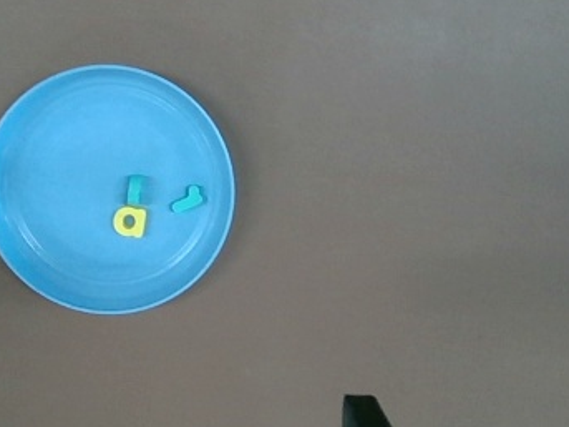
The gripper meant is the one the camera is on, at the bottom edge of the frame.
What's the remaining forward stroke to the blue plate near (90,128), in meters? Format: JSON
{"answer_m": 0.353}
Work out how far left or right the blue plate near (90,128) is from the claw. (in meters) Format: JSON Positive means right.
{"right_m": -0.075}
